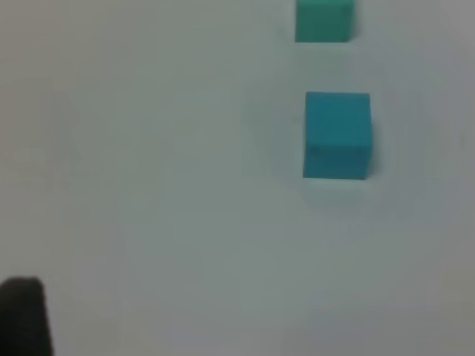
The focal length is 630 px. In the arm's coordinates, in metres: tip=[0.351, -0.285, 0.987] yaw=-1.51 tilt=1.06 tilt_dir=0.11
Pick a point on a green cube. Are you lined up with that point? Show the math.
Green cube: at (324, 1)
Spot straight below the gripper: below the picture
Error right in the picture ≈ 0.050 m
Error up in the picture ≈ 0.300 m
Picture right, in the arm's axes = (cos(yaw), sin(yaw)) = (cos(-1.51), sin(-1.51)) = (0.061, -0.998)
Picture up, in the arm's axes = (-sin(yaw), cos(yaw)) = (0.998, 0.061)
Move = error right * picture right + error up * picture up = 0.050 * (0.061, -0.998) + 0.300 * (0.998, 0.061) = (0.302, -0.032) m
Target = tip + move = (0.351, -0.285) + (0.302, -0.032) = (0.653, -0.317) m
Length of the move = sqrt(0.302^2 + (-0.032)^2) = 0.304 m
Lined up (within 0.02 m)? 0.304 >= 0.02, so no
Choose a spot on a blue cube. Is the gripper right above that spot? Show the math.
Blue cube: at (336, 135)
Spot straight below the gripper: below the picture
Error right in the picture ≈ 0.047 m
Error up in the picture ≈ 0.184 m
Picture right, in the arm's axes = (cos(yaw), sin(yaw)) = (cos(-1.51), sin(-1.51)) = (0.061, -0.998)
Picture up, in the arm's axes = (-sin(yaw), cos(yaw)) = (0.998, 0.061)
Move = error right * picture right + error up * picture up = 0.047 * (0.061, -0.998) + 0.184 * (0.998, 0.061) = (0.186, -0.036) m
Target = tip + move = (0.351, -0.285) + (0.186, -0.036) = (0.537, -0.321) m
Length of the move = sqrt(0.186^2 + (-0.036)^2) = 0.189 m
Lined up (within 0.02 m)? 0.189 >= 0.02, so no
